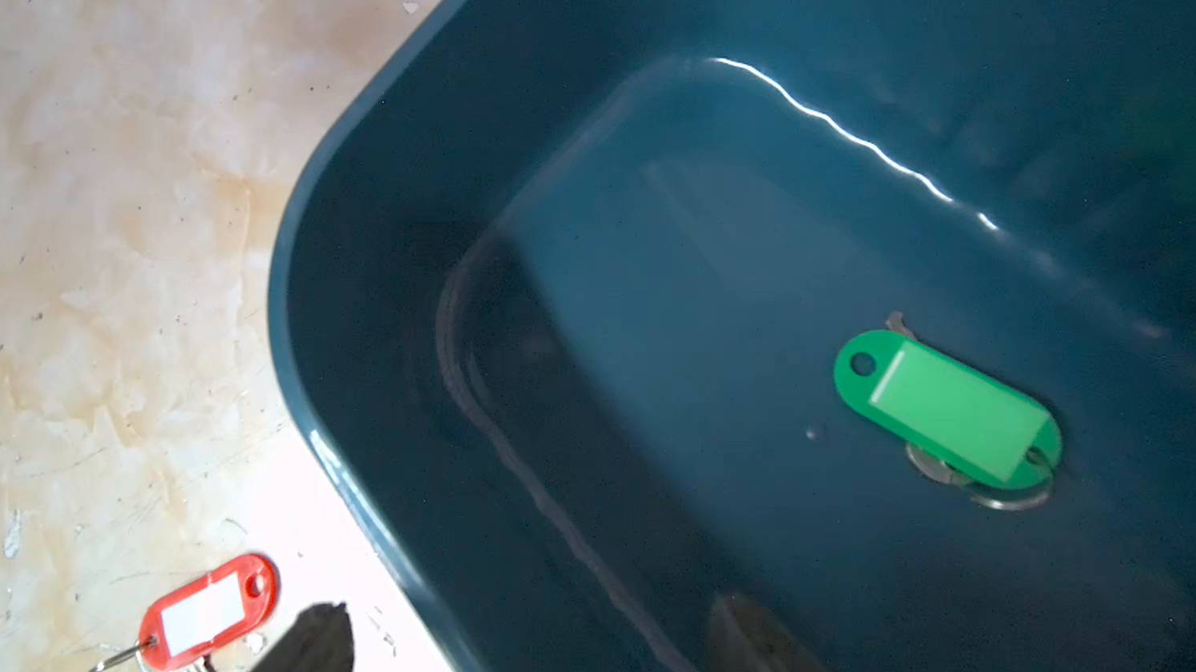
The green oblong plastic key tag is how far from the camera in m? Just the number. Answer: 0.133
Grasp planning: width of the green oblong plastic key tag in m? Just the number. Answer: 0.022
